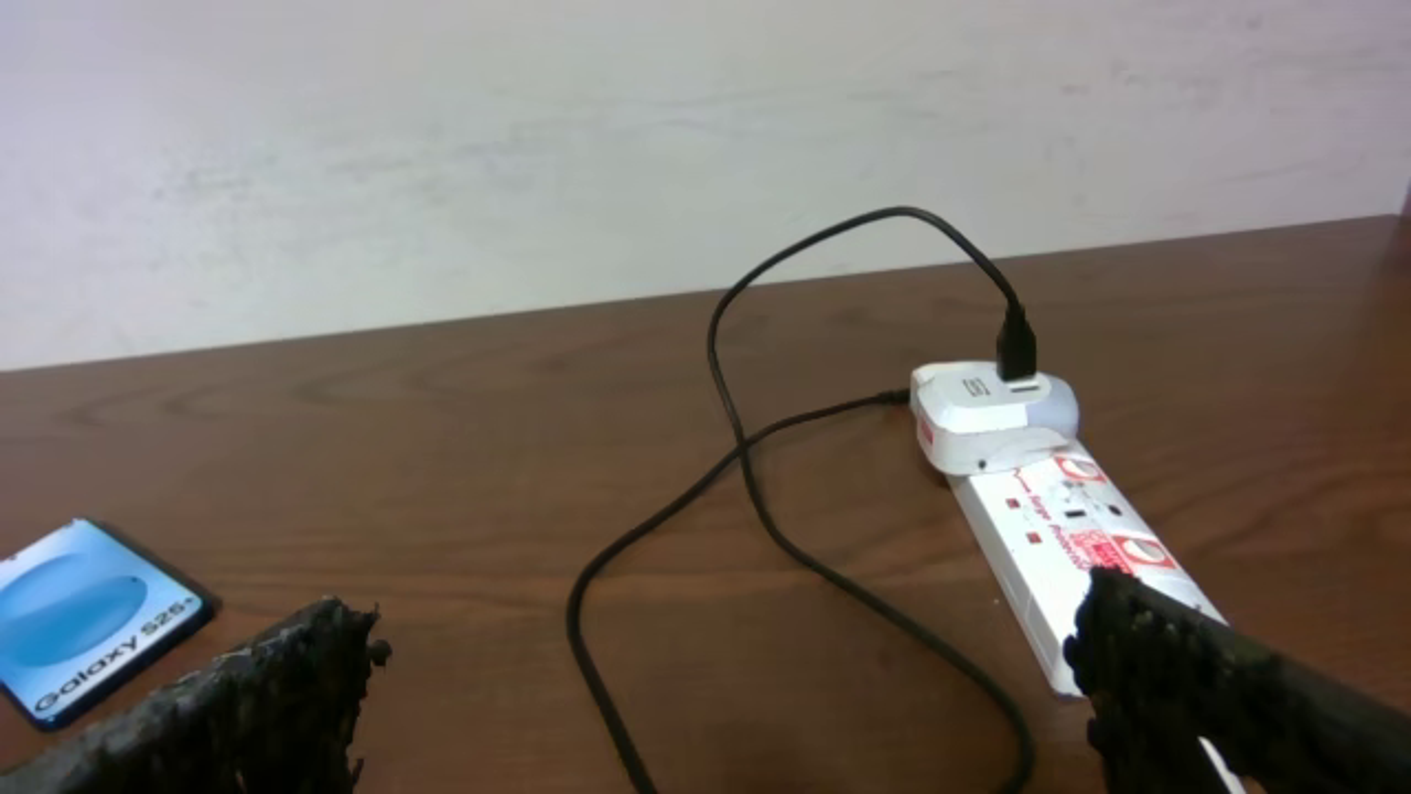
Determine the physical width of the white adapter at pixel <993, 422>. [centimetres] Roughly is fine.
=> 7 cm.
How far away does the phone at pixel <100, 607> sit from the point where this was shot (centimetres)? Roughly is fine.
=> 35 cm.
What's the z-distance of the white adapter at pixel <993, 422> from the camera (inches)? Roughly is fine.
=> 13 in.
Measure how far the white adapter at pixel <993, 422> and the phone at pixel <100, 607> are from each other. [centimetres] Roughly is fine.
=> 44 cm.
